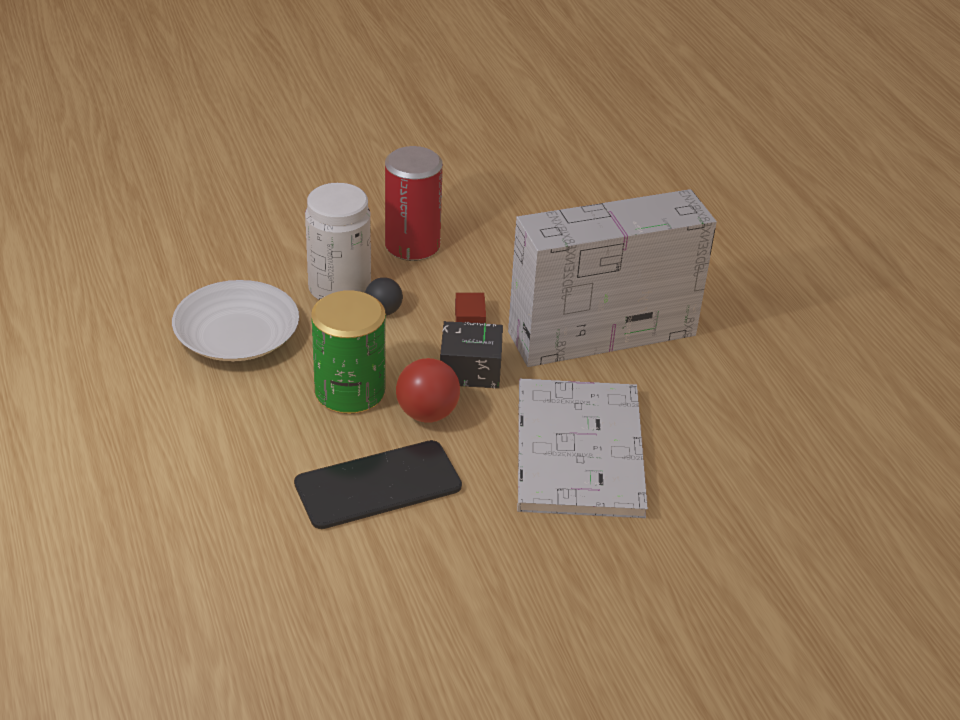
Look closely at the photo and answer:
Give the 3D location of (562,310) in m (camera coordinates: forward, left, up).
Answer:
(1.511, -0.087, 0.052)

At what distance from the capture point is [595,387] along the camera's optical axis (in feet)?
4.948

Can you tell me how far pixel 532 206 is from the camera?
1.785 meters

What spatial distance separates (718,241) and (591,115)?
31.9 centimetres

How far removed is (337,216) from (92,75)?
0.637 meters

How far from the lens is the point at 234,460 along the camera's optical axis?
142.1 centimetres

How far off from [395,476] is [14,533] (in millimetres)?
361

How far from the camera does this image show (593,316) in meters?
1.531

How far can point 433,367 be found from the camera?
1.442 meters

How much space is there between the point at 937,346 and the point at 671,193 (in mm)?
356

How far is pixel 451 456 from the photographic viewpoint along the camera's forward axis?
4.720ft

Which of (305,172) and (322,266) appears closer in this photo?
(322,266)

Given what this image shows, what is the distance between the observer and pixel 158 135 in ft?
6.143

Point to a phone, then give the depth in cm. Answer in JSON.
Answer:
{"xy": [376, 484], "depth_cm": 139.3}

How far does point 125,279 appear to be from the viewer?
163.6 centimetres

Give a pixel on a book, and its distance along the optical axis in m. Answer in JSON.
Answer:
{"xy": [580, 449], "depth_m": 1.435}

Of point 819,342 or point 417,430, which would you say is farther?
point 819,342

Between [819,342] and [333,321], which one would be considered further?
[819,342]

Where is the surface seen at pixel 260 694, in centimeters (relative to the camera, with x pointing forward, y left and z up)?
(120.9, 18.6, -28.3)
